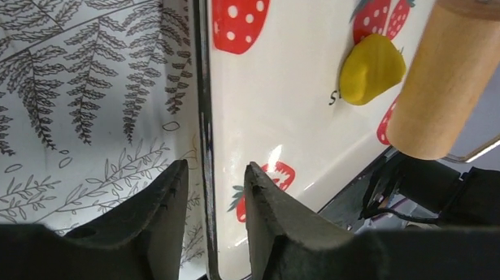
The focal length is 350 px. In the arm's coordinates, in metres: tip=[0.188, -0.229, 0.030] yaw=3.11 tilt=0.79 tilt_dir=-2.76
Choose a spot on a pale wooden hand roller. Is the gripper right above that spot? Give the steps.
Pale wooden hand roller: at (474, 23)
Spot straight below the gripper: (207, 163)
Error right in the picture ~ 0.130 m
Error up in the picture ~ 0.046 m
Picture right, in the arm's axes = (cos(yaw), sin(yaw)) = (cos(3.11), sin(3.11)) = (-1.000, 0.032)
Picture up, in the arm's axes = (-sin(yaw), cos(yaw)) = (-0.032, -1.000)
Move = error right * picture right + error up * picture up = 0.130 * (-1.000, 0.032) + 0.046 * (-0.032, -1.000) = (-0.131, -0.042) m
Goal = tip + move = (0.188, -0.229) + (-0.131, -0.042) = (0.057, -0.271) m
Distance to move = sqrt((-0.131)**2 + (-0.042)**2) = 0.138 m
Lined up (within 0.02 m)? 0.138 >= 0.02, so no
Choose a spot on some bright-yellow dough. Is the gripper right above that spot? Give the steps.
Bright-yellow dough: at (373, 69)
Spot straight below the gripper: (207, 163)
Error right in the picture ~ 0.141 m
Error up in the picture ~ 0.001 m
Picture right, in the arm's axes = (cos(yaw), sin(yaw)) = (cos(3.11), sin(3.11)) = (-1.000, 0.032)
Picture up, in the arm's axes = (-sin(yaw), cos(yaw)) = (-0.032, -1.000)
Move = error right * picture right + error up * picture up = 0.141 * (-1.000, 0.032) + 0.001 * (-0.032, -1.000) = (-0.141, 0.004) m
Goal = tip + move = (0.188, -0.229) + (-0.141, 0.004) = (0.047, -0.225) m
Distance to move = sqrt((-0.141)**2 + 0.004**2) = 0.141 m
Lined up (within 0.02 m)? 0.141 >= 0.02, so no
